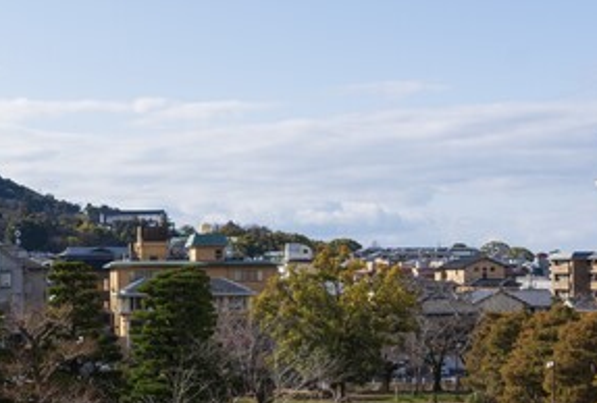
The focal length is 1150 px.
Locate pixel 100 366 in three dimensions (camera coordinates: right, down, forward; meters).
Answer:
(-6.35, 5.33, 36.36)

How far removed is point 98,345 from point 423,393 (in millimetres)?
22542

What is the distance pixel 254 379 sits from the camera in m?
33.3

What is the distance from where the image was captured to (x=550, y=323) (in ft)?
120

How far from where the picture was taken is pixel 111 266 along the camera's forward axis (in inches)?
2380

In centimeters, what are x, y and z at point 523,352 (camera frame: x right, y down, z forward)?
(687, 467, 3609)

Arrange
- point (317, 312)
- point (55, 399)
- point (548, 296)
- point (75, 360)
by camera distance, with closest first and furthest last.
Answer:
point (55, 399), point (75, 360), point (317, 312), point (548, 296)

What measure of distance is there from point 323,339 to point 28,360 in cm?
1493

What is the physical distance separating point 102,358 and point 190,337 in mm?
2669

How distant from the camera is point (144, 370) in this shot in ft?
103

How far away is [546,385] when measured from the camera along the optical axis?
34.4 meters

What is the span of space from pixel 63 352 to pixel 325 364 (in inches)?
494

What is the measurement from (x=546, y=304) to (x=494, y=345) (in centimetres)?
3026

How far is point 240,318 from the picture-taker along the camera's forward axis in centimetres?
4446

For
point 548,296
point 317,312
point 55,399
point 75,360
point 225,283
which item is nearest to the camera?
point 55,399

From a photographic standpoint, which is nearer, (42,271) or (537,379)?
(537,379)

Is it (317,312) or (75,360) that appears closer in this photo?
(75,360)

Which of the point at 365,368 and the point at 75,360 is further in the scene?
the point at 365,368

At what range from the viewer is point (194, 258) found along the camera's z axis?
64.6 metres

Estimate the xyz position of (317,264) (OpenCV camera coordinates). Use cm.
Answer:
(71, 248, 4482)

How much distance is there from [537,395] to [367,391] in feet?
51.6

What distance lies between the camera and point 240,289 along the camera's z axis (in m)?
55.4

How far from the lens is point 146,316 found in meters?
32.8
